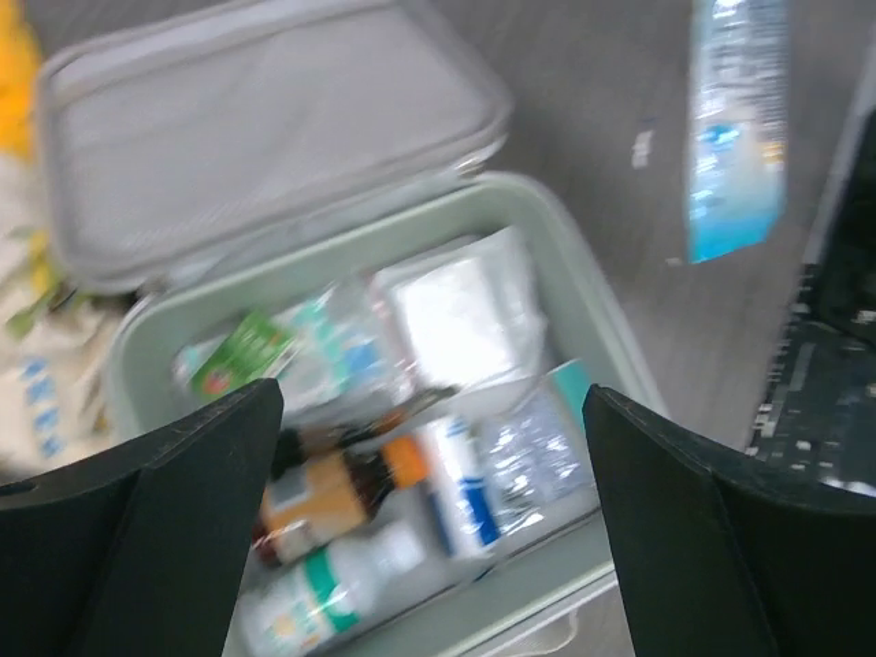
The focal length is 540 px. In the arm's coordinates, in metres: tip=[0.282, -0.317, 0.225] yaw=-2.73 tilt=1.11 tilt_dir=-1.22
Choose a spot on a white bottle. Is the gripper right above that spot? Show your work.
White bottle: pixel (329, 589)
Where the gripper would land: (399, 426)
Gap right in the image ≈ -0.037 m
Gap up in the image ≈ -0.087 m
Image right, in the arm's axes = (cos(yaw), sin(yaw)) = (cos(-2.73), sin(-2.73)) = (-0.916, -0.400)
Image up, in the arm's axes = (-sin(yaw), cos(yaw)) = (0.400, -0.916)
Move = gap right × image right + gap up × image up = -0.037 × (-0.916, -0.400) + (-0.087) × (0.400, -0.916) = (-0.001, 0.094) m
New position = tip + move = (0.282, -0.317) + (-0.001, 0.094) = (0.281, -0.223) m
Distance to move = √((-0.001)² + 0.094²) = 0.094 m
Lined up (within 0.02 m)? 0.094 ≥ 0.02, so no
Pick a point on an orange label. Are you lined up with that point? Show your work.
Orange label: pixel (322, 493)
Where the gripper would land: (399, 426)
Gap right in the image ≈ -0.042 m
Gap up in the image ≈ -0.037 m
Image right, in the arm's axes = (cos(yaw), sin(yaw)) = (cos(-2.73), sin(-2.73)) = (-0.916, -0.400)
Image up, in the arm's axes = (-sin(yaw), cos(yaw)) = (0.400, -0.916)
Move = gap right × image right + gap up × image up = -0.042 × (-0.916, -0.400) + (-0.037) × (0.400, -0.916) = (0.024, 0.051) m
New position = tip + move = (0.282, -0.317) + (0.024, 0.051) = (0.306, -0.266) m
Distance to move = √(0.024² + 0.051²) = 0.056 m
Lined up (within 0.02 m)? 0.056 ≥ 0.02, so no
